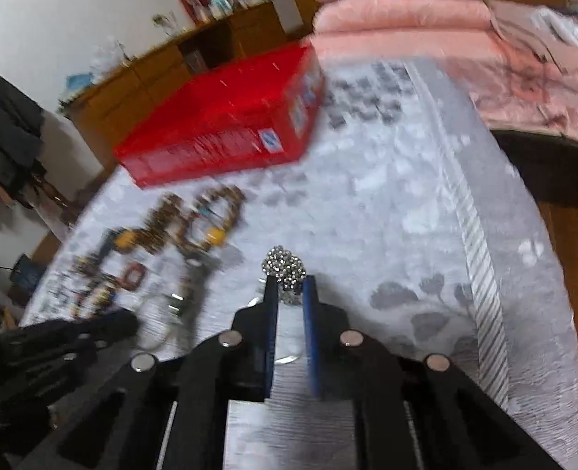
1. Guess how far the point at (163, 166) is from the lens. [centimetres]
30.8 cm.
2. Of the sparkly silver charm at pixel (284, 267) and the point at (449, 79), which has the smaller depth?
The sparkly silver charm at pixel (284, 267).
3. Out of the point at (145, 105) and the point at (453, 388), which is closer in?
The point at (453, 388).
4. How far is it from the point at (157, 430) over to the sparkly silver charm at pixel (284, 267)? [centimetres]
10.2 cm.
5. What distance is the point at (507, 120) from the camera at? [centimetres]
53.2 cm.
6. Is the point at (157, 430) in excess of 2 cm from the lens? (yes/no)
Yes.
